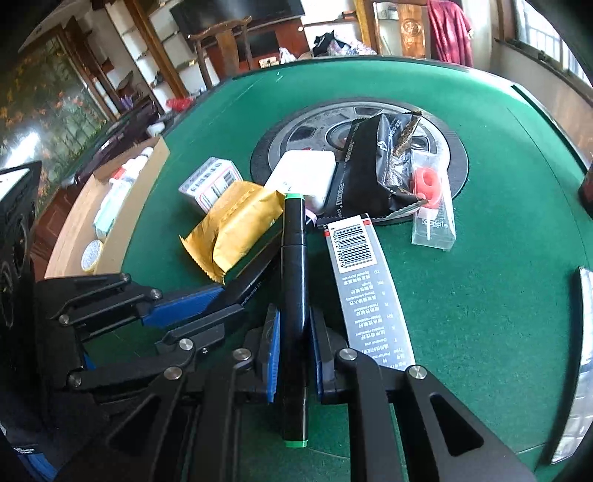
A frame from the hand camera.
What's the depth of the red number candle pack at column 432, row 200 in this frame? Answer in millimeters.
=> 136 millimeters.
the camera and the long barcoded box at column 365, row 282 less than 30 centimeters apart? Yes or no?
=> Yes.
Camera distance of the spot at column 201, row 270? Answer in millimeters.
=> 174 millimeters.
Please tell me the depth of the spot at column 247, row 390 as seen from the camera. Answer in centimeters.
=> 6.5 centimeters.
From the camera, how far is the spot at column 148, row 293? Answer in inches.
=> 4.4 inches.
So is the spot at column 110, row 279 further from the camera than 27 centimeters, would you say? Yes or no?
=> No.
